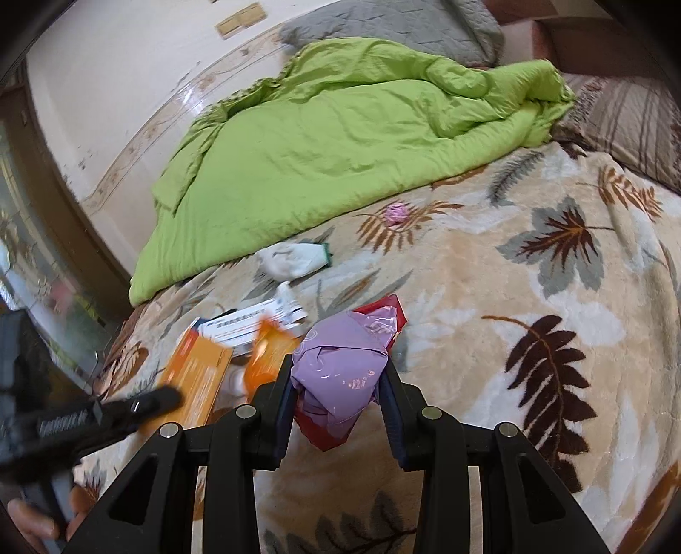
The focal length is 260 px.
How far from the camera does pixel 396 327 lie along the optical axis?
0.407ft

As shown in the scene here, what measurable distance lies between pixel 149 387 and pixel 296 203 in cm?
41.0

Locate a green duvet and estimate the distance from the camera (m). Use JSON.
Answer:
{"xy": [341, 140], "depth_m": 0.475}

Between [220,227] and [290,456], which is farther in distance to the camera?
[220,227]

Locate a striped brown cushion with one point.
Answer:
(630,124)

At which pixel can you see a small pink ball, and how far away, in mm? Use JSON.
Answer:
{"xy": [396, 213], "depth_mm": 336}

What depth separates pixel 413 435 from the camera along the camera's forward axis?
69 mm

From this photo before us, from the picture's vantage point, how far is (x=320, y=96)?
1.696ft

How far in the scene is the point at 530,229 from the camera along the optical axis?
0.706ft

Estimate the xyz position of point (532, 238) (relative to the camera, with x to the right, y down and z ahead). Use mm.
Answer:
(199, -56, 206)

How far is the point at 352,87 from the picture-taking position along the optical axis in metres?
0.489

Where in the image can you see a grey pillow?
[396, 21]

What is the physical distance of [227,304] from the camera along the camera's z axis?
15.35 inches

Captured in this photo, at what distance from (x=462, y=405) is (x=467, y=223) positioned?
213mm

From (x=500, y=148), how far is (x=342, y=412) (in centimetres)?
50.0

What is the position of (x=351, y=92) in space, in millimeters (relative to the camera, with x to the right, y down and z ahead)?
(37, -477, 481)

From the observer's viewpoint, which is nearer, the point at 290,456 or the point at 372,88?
the point at 290,456

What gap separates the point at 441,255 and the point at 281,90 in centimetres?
73.2

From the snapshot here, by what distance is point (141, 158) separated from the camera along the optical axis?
2.391 ft

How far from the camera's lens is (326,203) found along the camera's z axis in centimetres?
44.3

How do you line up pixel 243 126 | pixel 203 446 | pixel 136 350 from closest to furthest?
pixel 203 446 → pixel 136 350 → pixel 243 126
